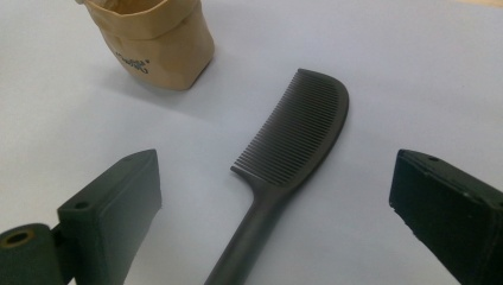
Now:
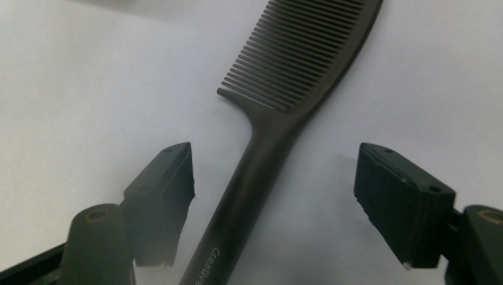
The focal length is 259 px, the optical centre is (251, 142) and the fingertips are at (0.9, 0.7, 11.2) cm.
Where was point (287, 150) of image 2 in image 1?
[278, 215]
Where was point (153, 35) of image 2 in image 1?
[188, 125]
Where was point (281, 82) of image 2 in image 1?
[277, 165]
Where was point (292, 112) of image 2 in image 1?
[283, 186]
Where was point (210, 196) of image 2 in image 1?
[214, 248]
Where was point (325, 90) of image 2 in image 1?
[308, 172]
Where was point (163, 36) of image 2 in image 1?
[195, 127]
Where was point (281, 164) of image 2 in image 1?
[273, 226]
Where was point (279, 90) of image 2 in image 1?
[274, 171]
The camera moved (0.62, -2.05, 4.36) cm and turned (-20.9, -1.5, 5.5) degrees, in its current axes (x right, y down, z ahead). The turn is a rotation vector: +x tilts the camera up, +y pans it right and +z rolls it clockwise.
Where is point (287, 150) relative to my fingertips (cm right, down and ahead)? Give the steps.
In image 1: (278, 215)
Lens distortion: small
With the camera's turn undone = (278, 215) rotated by (20.9, 1.5, -5.5) degrees = (286, 116)
Disparity in y = 116 - 150 = -34 px
Pixels from centre = 116 - 142 = -26 px
Depth = (focal length * move down - pixels from centre * move ahead) / disparity = (259 * (-2.05) - (-26) * 4.36) / (-34) = (-530.95 - (-113.36)) / (-34) = -417.59 / (-34) = 12.3 cm
Right of the camera = (x - centre x) * depth / focal length = (287 - 251) * 12.3 / 259 = 1.7 cm
Down from the camera = (y - centre y) * depth / focal length = (150 - 142) * 12.3 / 259 = 0.4 cm
Offset = (right, down, depth) - fingertips = (1.7, 0.4, 12.3) - (0.9, 0.7, 11.2) = (0.8, -0.3, 1.1) cm
Is that point where the fingertips would close? maybe
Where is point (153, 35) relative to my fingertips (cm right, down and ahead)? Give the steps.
In image 1: (188, 125)
Lens distortion: small
With the camera's turn undone = (188, 125) rotated by (20.9, 1.5, -5.5) degrees = (183, 30)
Disparity in x = 183 - 153 = 30 px
Pixels from centre = 183 - 251 = -68 px
Depth = (focal length * move right - pixels from centre * move ahead) / disparity = (259 * 0.62 - (-68) * 4.36) / 30 = (160.58 - (-296.48)) / 30 = 457.06 / 30 = 15.2 cm
Right of the camera = (x - centre x) * depth / focal length = (153 - 251) * 15.2 / 259 = -5.8 cm
Down from the camera = (y - centre y) * depth / focal length = (35 - 142) * 15.2 / 259 = -6.3 cm
Offset = (right, down, depth) - fingertips = (-5.8, -6.3, 15.2) - (0.9, 0.7, 11.2) = (-6.7, -7.0, 4.0) cm
Is that point where the fingertips would close? no
